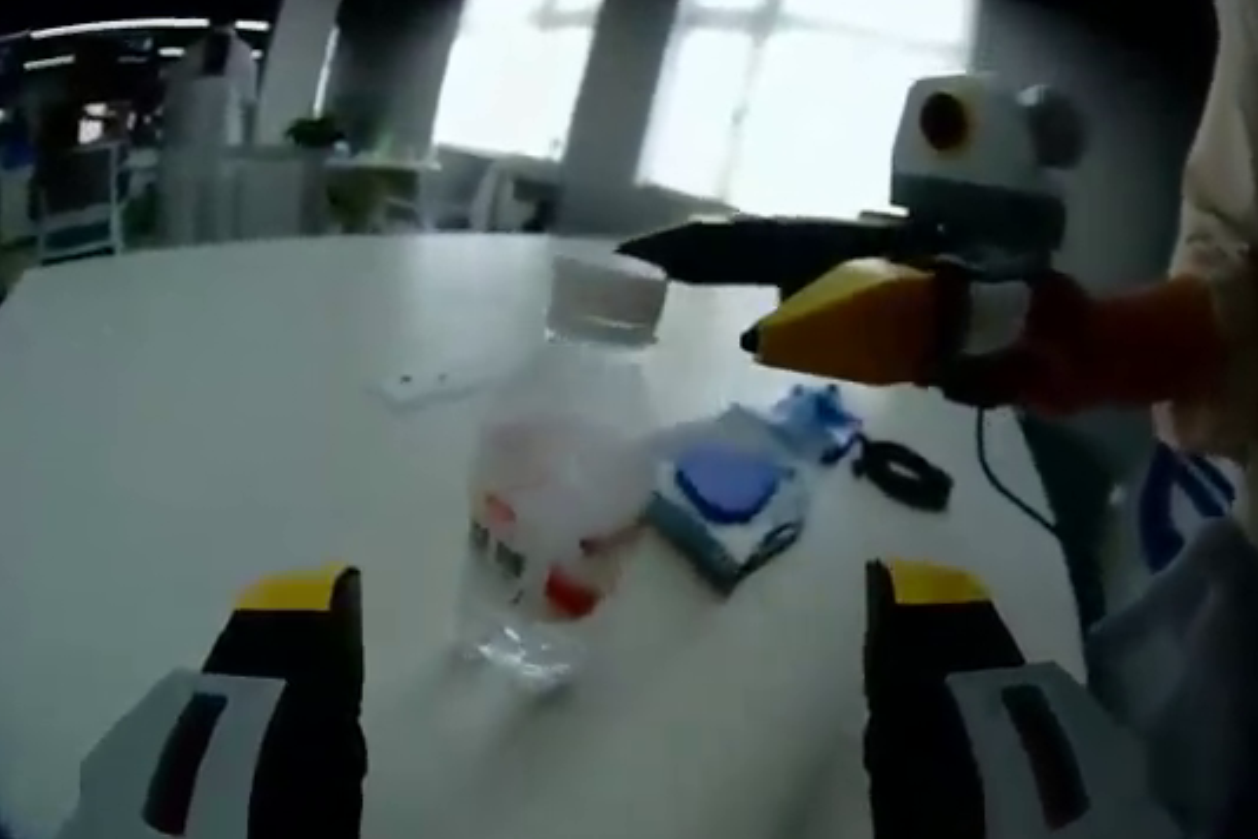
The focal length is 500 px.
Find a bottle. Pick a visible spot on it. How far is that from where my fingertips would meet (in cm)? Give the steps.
Where the fingertips would meet: at (588, 553), depth ≈ 12.4 cm
Bottle: at (564, 463), depth ≈ 13.5 cm
Forward = object depth − fingertip depth = 13.5 − 12.4 = 1.1 cm
Right of the fingertips ≈ -0.7 cm
Down from the fingertips ≈ -2.2 cm
Distance = √(forward² + right² + down²) = √(1.1² + (-0.7)² + (-2.2)²) = 2.6 cm
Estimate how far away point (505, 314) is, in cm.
61.5
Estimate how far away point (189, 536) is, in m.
0.187
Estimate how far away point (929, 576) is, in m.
0.087
